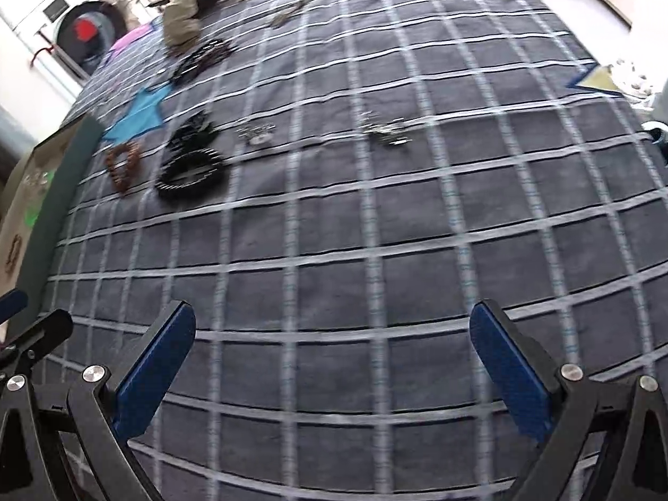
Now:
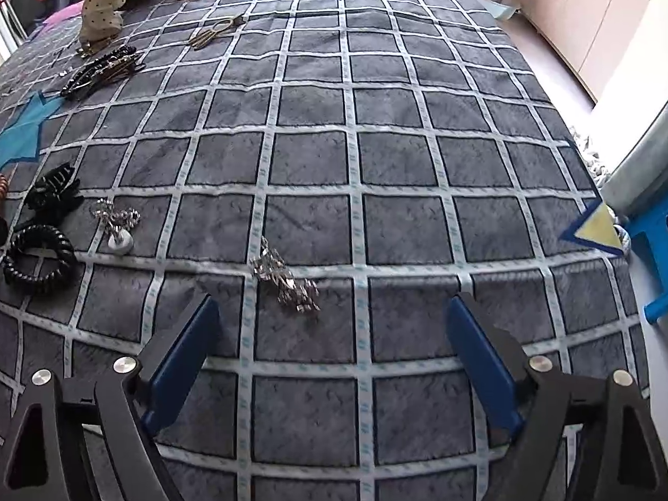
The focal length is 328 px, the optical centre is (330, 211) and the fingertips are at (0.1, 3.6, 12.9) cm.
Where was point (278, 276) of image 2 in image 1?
[377, 130]
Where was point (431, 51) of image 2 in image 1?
out of view
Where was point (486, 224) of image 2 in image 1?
[509, 84]
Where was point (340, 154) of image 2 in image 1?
[402, 62]
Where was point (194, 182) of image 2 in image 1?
[308, 97]
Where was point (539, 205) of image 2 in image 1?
[546, 70]
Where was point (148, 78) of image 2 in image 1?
[245, 53]
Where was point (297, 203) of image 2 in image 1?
[380, 92]
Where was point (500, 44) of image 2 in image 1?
out of view
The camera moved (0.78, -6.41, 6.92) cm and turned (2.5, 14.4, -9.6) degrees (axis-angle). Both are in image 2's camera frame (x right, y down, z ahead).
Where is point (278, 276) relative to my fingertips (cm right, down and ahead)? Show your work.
In image 1: (377, 130)
Lens distortion: small
Corrected for the turn = (377, 130) rotated by (-2.5, -14.4, 9.6) degrees = (306, 148)
Parallax in y = 148 − 276 = -128 px
Pixels from centre = 148 − 211 = -63 px
Depth = (focal length × move down − pixels from centre × move ahead) ÷ parallax = (328 × (-6.41) − (-63) × 6.92) ÷ (-128) = (-2102.48 − (-435.96)) ÷ (-128) = -1666.52 ÷ (-128) = 13.0 cm
Right of the camera = (x − centre x) × depth ÷ focal length = (278 − 330) × 13.0 ÷ 328 = -2.1 cm
Down from the camera = (y − centre y) × depth ÷ focal length = (276 − 211) × 13.0 ÷ 328 = 2.6 cm
Offset = (right, down, depth) − fingertips = (-2.1, 2.6, 13.0) − (0.1, 3.6, 12.9) = (-2.2, -1.0, 0.1) cm
Would the fingertips close on that exact spot? maybe
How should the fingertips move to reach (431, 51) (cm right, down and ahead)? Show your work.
In image 1: out of view, so can't triangulate
Estimated depth ≈ 21.8 cm
Right of the camera ≈ 7.6 cm
Down from the camera ≈ -12.1 cm
Offset = (right, down, depth) − fingertips = (7.6, -12.1, 21.8) − (0.1, 3.6, 12.9) = (7.5, -15.7, 8.9) cm
Would the fingertips close on that exact spot? no
